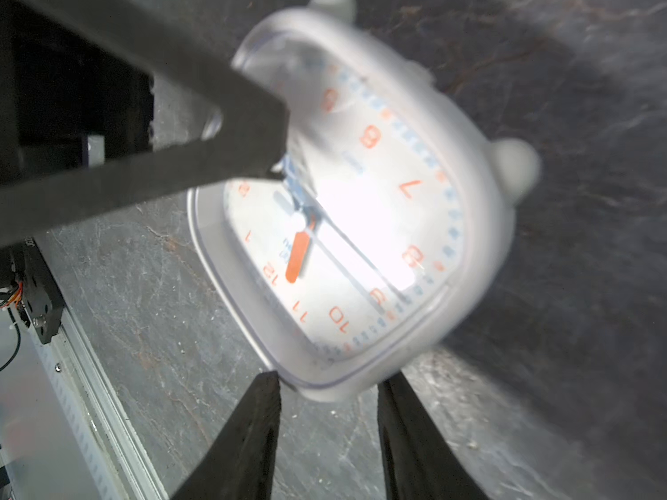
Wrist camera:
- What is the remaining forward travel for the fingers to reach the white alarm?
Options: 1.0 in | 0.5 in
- 0.5 in
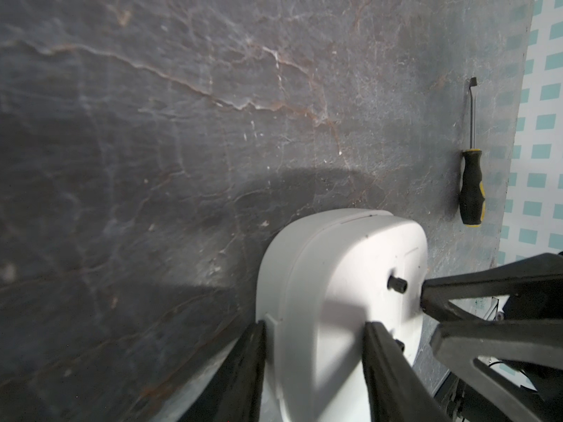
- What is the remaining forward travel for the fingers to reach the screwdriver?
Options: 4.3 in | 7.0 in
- 7.0 in
